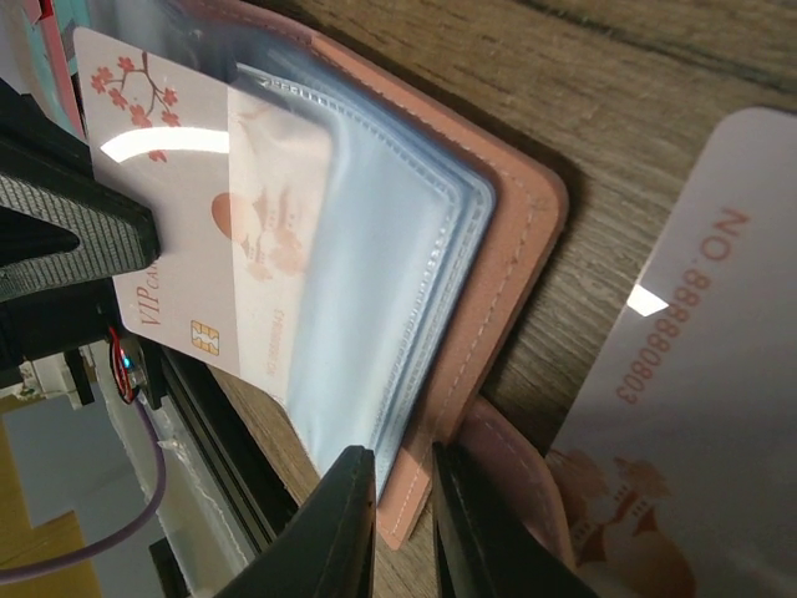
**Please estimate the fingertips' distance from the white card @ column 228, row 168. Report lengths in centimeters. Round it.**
Estimated at 7 cm.

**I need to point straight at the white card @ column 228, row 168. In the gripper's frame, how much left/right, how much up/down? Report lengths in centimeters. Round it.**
Move the gripper 4 cm left and 5 cm up.

